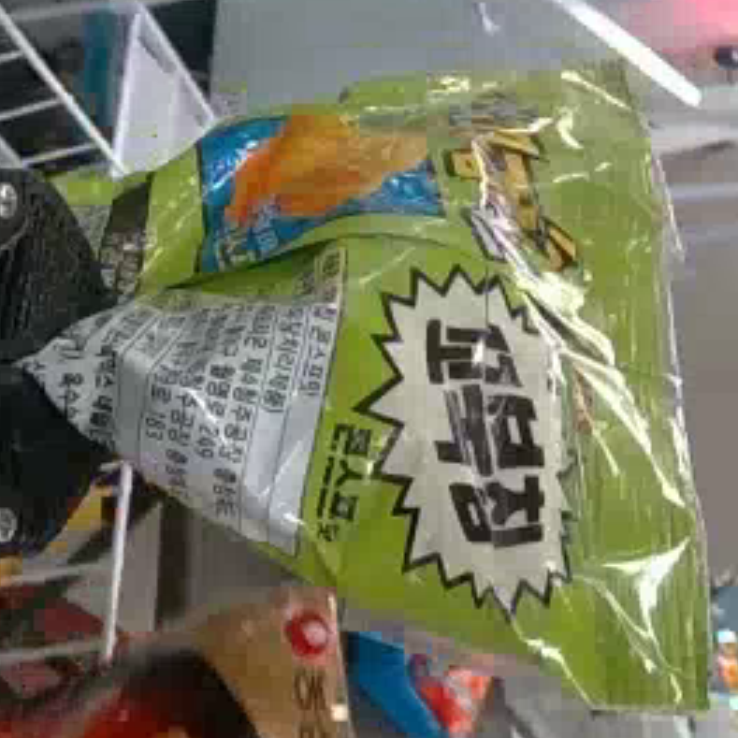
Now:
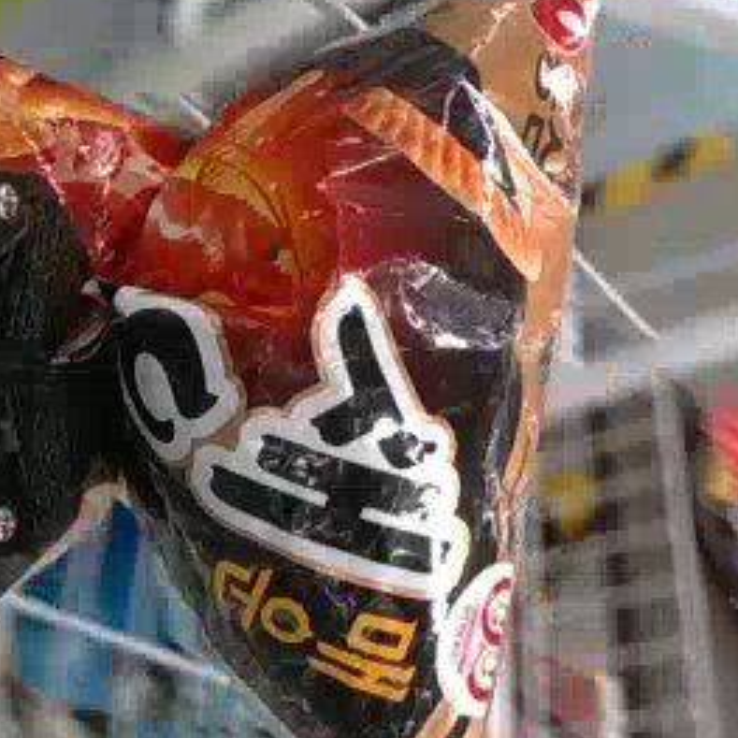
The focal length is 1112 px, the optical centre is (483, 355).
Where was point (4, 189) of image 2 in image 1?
on the gripper
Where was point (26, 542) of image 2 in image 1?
on the gripper
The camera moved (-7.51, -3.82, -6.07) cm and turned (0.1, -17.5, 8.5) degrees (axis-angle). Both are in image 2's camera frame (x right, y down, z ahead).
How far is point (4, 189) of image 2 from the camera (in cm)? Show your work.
Same point in image 1: it moves with the camera, so can't triangulate
Estimated depth ~ 14.8 cm
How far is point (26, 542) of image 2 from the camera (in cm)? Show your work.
Same point in image 1: it moves with the camera, so can't triangulate
Estimated depth ~ 15.6 cm
